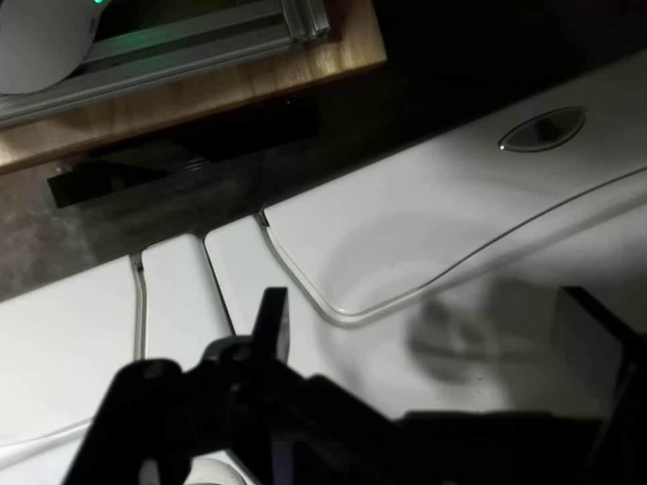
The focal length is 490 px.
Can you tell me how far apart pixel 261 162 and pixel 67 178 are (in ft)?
1.321

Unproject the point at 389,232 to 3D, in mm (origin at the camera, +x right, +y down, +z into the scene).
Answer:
(54, -8, 398)

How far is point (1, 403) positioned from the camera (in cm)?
38.2

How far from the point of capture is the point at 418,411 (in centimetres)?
41.4

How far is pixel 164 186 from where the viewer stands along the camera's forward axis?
110.0cm

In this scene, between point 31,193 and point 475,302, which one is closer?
point 475,302

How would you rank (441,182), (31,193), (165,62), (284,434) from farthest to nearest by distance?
(31,193)
(441,182)
(165,62)
(284,434)

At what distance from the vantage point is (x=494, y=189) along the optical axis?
0.404 meters

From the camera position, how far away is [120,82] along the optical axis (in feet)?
1.202

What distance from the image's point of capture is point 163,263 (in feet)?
1.266

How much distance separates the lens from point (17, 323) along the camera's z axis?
379 mm

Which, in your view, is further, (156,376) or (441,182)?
(441,182)

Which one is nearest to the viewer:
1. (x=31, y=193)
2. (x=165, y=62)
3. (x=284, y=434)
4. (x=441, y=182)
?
(x=284, y=434)

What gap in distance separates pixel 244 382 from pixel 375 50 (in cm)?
34.1

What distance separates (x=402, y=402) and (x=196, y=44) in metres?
0.326

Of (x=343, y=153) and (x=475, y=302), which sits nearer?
(x=475, y=302)

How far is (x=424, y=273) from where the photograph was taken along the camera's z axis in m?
0.404

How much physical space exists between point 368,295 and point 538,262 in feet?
0.481

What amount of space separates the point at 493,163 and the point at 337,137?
75.3 centimetres

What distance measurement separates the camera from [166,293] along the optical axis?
387 mm

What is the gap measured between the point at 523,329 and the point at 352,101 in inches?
32.02

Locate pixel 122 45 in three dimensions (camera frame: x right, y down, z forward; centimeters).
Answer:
(-14.7, -14.5, 36.6)

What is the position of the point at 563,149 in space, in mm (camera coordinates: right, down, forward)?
(198, -77, 407)
